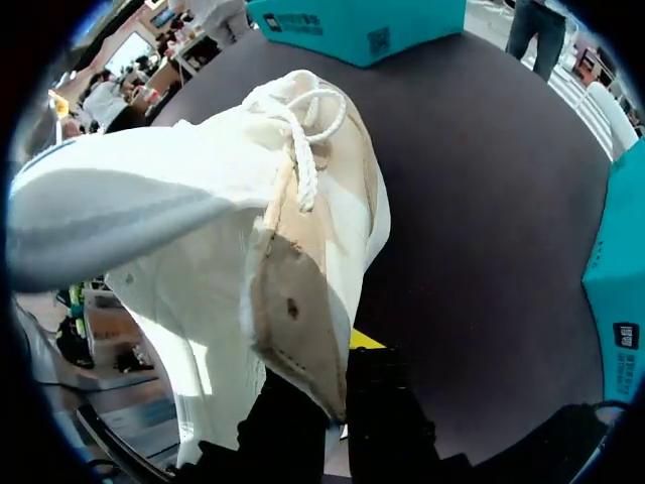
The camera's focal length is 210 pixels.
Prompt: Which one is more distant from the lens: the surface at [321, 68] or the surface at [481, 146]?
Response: In this photo, of the surface at [321, 68] and the surface at [481, 146], the more distant one is the surface at [321, 68].

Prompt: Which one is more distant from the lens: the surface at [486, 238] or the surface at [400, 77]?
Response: In this photo, of the surface at [486, 238] and the surface at [400, 77], the more distant one is the surface at [400, 77].

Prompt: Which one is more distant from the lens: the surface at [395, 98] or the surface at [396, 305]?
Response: In this photo, of the surface at [395, 98] and the surface at [396, 305], the more distant one is the surface at [395, 98].

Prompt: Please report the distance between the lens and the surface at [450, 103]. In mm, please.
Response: The estimated depth of the surface at [450, 103] from the camera is 191 mm.

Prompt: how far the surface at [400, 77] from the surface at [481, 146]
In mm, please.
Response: The direct distance between the surface at [400, 77] and the surface at [481, 146] works out to 147 mm.

